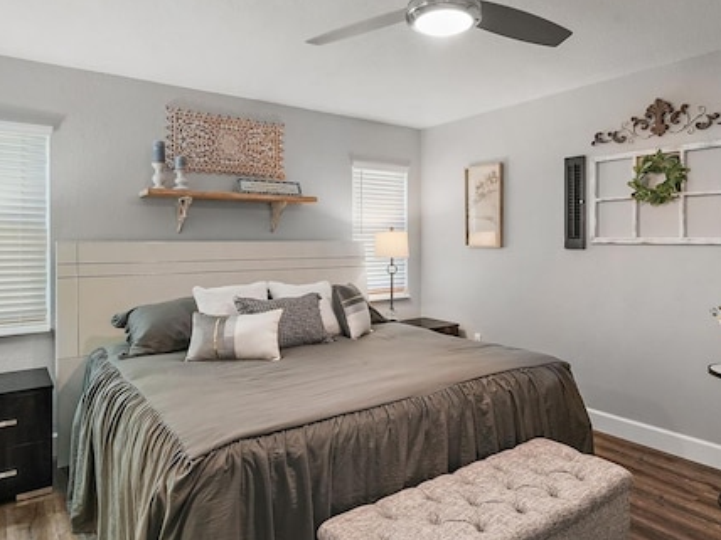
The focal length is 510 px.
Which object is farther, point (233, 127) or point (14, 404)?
point (233, 127)

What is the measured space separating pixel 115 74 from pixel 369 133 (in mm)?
2147

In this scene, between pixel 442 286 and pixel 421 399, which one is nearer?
pixel 421 399

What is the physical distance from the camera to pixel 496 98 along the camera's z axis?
4022 mm

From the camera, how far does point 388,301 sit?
5064 mm

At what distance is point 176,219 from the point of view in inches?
150

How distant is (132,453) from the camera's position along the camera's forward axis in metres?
2.01

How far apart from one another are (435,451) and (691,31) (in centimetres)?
262

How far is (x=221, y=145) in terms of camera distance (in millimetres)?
3940

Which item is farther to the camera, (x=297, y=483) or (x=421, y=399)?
(x=421, y=399)

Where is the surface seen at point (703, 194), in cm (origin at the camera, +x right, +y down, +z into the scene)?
(216, -48, 306)

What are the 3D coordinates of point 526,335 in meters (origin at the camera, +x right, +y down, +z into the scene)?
(1.39, 0.54, 4.22)

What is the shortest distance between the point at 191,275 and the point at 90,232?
69 centimetres

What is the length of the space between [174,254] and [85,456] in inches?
57.3

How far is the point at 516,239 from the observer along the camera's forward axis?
4.26m

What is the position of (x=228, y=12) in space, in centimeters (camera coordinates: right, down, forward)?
(-66, -130, 254)

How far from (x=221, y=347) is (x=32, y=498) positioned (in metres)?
1.32

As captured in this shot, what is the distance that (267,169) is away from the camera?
164 inches

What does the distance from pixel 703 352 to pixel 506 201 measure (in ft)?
6.15

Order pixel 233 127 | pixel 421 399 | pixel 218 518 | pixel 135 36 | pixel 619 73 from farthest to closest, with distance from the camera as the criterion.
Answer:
pixel 233 127, pixel 619 73, pixel 135 36, pixel 421 399, pixel 218 518

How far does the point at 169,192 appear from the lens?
11.6ft

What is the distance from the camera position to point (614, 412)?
3657mm

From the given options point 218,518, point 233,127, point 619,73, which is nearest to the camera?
point 218,518
